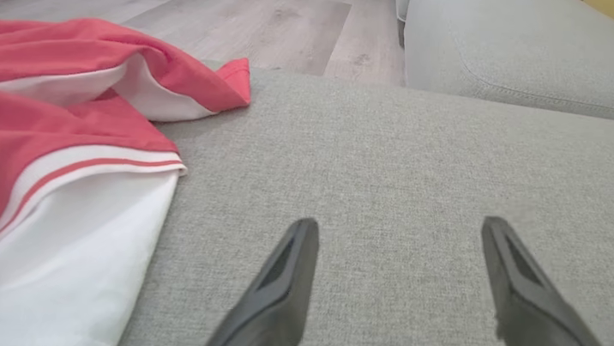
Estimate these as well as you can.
**Give me the direct distance from the spot at column 204, row 179 to the spot at column 401, row 43. Give it in inches. A rough figure will do. Return JSON.**
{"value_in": 67}

**Which is the far one, the spot at column 401, row 43 or the spot at column 131, row 85? Return JSON.**
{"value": "spot at column 401, row 43"}

**Give me the depth of the spot at column 472, row 128. Give it in inches. A rough figure will do. Return JSON.**
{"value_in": 13}

**Check whether the spot at column 247, row 315 lies at a greater depth than the spot at column 474, row 198. Return JSON.**
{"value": false}

**depth from camera for the spot at column 204, row 179
Give it in inches. A rough figure will do. Return JSON.**
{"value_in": 10}

**how far between the spot at column 247, row 315 and the spot at column 166, row 294
Give it in inches. A rough figure will do. Return JSON.**
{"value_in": 5}

**Work out how far the spot at column 474, row 198 is from the spot at column 472, row 128. Give it in inches. A rough figure will do. Return JSON.**
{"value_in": 4}

**At what distance from the camera does the spot at column 166, row 294 appear (inches)? A rough figure will do. Return JSON.**
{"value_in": 7}

